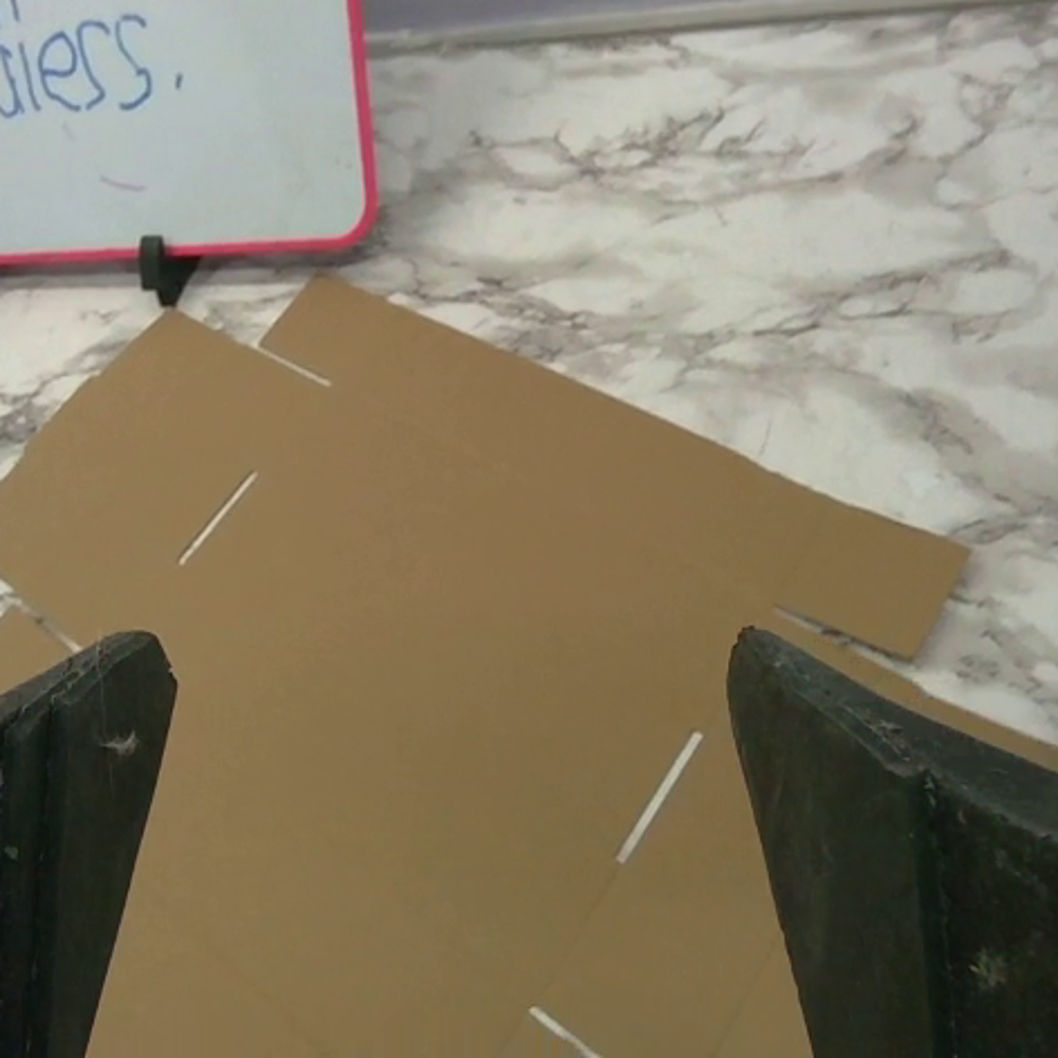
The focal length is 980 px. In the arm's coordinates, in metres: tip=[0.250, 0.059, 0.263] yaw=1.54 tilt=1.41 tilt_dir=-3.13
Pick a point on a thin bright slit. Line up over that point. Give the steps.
Thin bright slit: at (693, 743)
Where the gripper would land: (613, 916)
Gap right in the image ≈ 0.036 m
Gap up in the image ≈ 0.063 m
Image right, in the arm's axes = (cos(yaw), sin(yaw)) = (cos(1.54), sin(1.54)) = (0.031, 1.000)
Image up, in the arm's axes = (-sin(yaw), cos(yaw)) = (-1.000, 0.031)
Move = gap right · image right + gap up · image up = 0.036 · (0.031, 1.000) + 0.063 · (-1.000, 0.031) = (-0.062, 0.038) m
New position = tip + move = (0.250, 0.059) + (-0.062, 0.038) = (0.188, 0.097) m
Length of the move = √((-0.062)² + 0.038²) = 0.073 m
Lined up before the move (within 0.02 m)? 0.073 ≥ 0.02, so no
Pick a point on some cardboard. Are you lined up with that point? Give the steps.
Cardboard: at (462, 592)
Where the gripper would land: (613, 916)
Gap right in the image ≈ -0.057 m
Gap up in the image ≈ 0.138 m
Image right, in the arm's axes = (cos(yaw), sin(yaw)) = (cos(1.54), sin(1.54)) = (0.031, 1.000)
Image up, in the arm's axes = (-sin(yaw), cos(yaw)) = (-1.000, 0.031)
Move = gap right · image right + gap up · image up = -0.057 · (0.031, 1.000) + 0.138 · (-1.000, 0.031) = (-0.140, -0.053) m
New position = tip + move = (0.250, 0.059) + (-0.140, -0.053) = (0.110, 0.006) m
Length of the move = √((-0.140)² + (-0.053)²) = 0.150 m
Lined up (within 0.02 m)? 0.150 ≥ 0.02, so no
